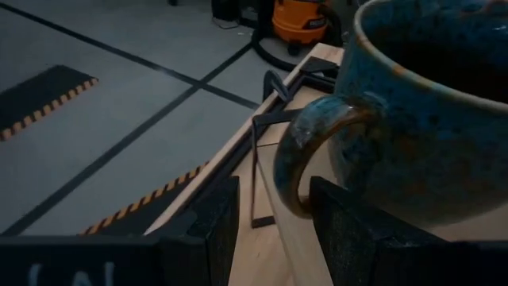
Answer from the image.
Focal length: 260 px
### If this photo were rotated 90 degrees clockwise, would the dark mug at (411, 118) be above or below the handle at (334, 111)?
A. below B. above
A

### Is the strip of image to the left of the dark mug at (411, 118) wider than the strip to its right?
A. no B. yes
B

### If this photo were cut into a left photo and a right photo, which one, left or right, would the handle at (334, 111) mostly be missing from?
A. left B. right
A

